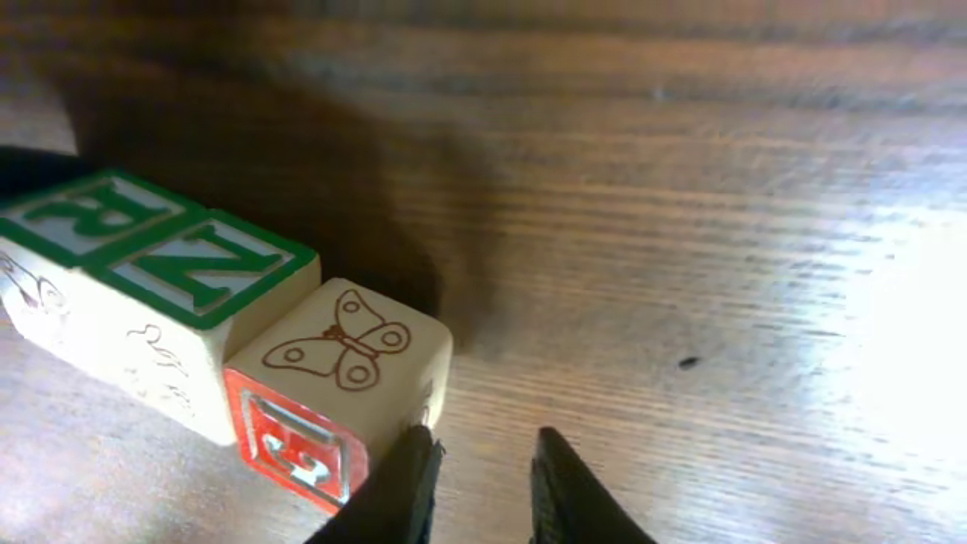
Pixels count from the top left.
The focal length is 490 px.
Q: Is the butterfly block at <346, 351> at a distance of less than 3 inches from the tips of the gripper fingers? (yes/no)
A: Yes
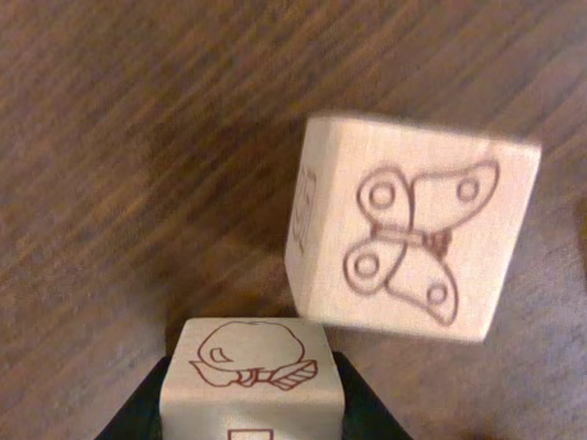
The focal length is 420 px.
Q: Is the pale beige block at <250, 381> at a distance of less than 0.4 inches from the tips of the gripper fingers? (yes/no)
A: No
